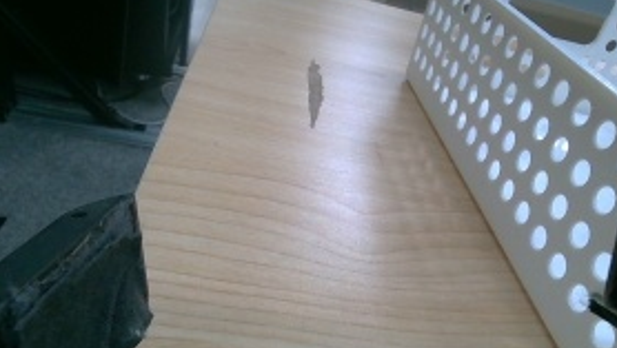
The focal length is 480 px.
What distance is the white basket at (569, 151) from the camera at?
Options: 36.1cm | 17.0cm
17.0cm
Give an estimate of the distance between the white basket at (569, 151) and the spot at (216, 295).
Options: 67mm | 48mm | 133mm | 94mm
133mm
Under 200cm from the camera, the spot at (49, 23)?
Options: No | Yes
Yes
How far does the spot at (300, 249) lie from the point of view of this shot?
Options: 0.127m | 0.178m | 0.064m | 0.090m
0.178m
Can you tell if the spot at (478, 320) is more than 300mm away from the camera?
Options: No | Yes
No
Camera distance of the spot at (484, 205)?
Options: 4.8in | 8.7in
8.7in
